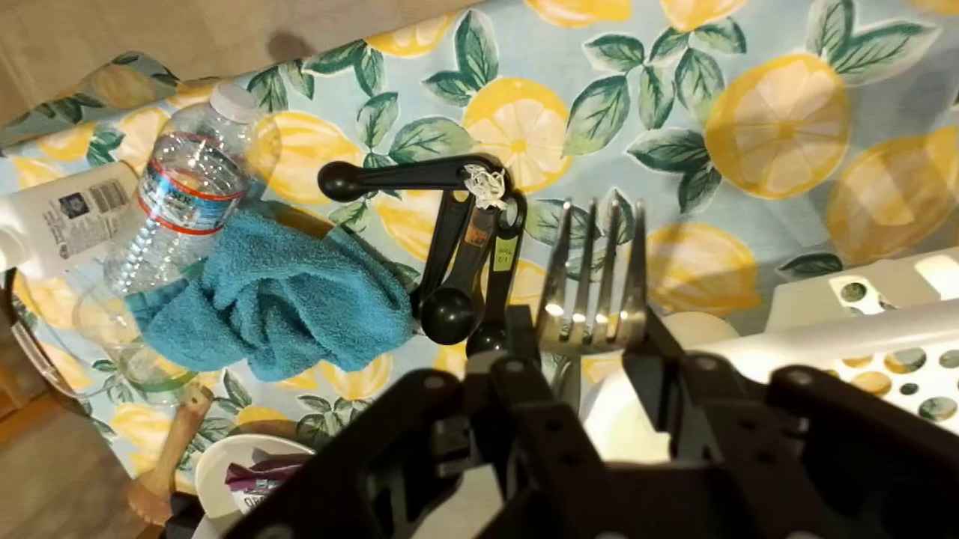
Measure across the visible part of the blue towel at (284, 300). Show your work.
Physical size ≈ 18.1 cm
Opposite edges: (174, 283), (411, 320)
Apparent size = sqrt((411 - 174)^2 + (320 - 283)^2) = 240 px
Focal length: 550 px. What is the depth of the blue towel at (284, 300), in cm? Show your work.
Depth = focal length * physical size / apparent size = 550 * 18.1 / 240 = 41.5 cm
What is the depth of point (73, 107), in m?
0.624
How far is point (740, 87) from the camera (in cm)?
31.2
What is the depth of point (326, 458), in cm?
9.6
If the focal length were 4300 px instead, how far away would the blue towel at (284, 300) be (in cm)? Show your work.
Depth = focal length * physical size / apparent size = 4300 * 18.1 / 240 = 324.3 cm
